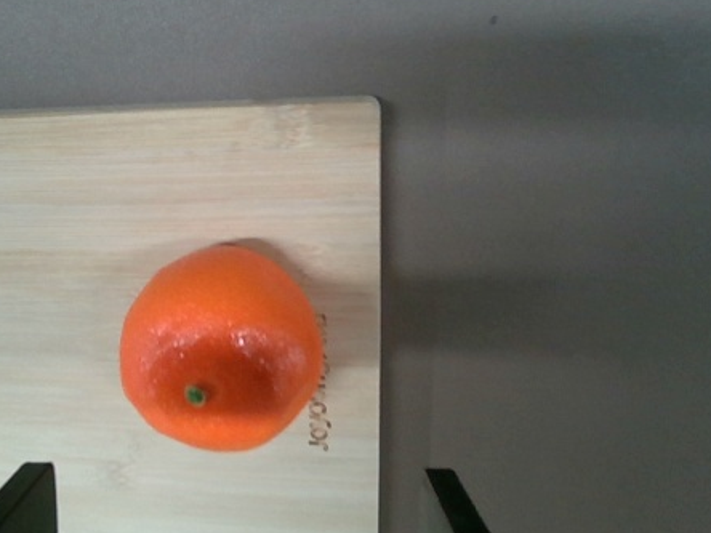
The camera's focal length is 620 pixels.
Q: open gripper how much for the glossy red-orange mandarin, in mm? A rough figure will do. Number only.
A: 73
